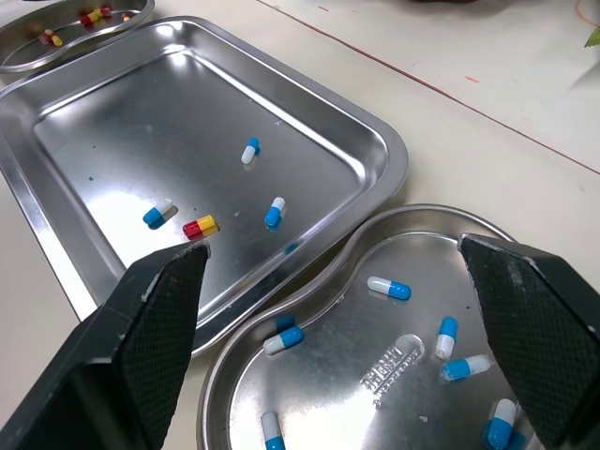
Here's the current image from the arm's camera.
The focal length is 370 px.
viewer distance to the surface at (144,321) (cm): 6.4
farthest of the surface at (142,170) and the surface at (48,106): surface at (48,106)
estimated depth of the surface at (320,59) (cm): 32.5
